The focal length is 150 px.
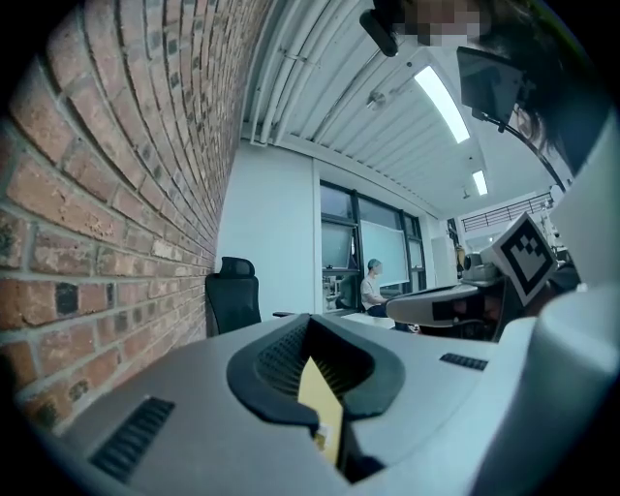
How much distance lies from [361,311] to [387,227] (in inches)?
76.95

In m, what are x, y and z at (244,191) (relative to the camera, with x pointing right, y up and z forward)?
(-0.695, 0.591, 1.477)

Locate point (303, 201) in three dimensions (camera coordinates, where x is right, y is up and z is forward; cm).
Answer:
(-5.5, 53.9, 177.8)

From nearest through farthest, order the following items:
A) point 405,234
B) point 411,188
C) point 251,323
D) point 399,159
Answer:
point 251,323, point 399,159, point 411,188, point 405,234

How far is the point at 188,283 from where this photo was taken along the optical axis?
0.561 meters

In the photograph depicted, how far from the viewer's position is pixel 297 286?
5.071ft

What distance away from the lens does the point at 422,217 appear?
11.986 ft

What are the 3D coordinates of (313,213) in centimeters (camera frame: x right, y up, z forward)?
(6.6, 39.7, 180.9)

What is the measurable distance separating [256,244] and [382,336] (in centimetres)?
148.1

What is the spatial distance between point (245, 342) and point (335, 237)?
2.376 m

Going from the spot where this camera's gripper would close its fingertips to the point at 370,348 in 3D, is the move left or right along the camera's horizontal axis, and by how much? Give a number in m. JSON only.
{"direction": "right", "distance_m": 0.023}

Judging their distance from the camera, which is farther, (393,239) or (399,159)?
(393,239)

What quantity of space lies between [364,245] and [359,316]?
1228 millimetres

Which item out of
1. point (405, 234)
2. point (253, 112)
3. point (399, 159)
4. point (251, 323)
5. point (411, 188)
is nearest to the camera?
point (251, 323)

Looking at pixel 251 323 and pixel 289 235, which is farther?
pixel 289 235

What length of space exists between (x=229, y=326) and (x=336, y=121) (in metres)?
2.503

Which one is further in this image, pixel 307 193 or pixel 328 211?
pixel 328 211

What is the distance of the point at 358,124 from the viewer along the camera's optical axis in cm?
157.0

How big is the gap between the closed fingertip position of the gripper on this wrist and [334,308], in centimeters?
240.2

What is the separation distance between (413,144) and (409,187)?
4.521ft

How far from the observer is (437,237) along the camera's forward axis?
10.682 feet

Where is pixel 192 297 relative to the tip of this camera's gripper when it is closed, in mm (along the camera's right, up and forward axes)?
(-597, -216, 497)

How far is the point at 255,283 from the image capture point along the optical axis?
1295 mm

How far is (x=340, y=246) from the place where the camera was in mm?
2402

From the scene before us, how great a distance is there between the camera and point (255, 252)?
1419 millimetres

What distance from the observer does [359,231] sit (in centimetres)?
250.3

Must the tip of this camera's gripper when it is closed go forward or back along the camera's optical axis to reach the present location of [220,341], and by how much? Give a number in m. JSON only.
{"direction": "back", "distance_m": 0.045}
